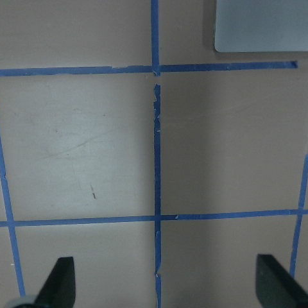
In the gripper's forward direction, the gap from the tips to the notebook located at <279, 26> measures 274 millimetres.
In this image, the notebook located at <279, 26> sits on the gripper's right.
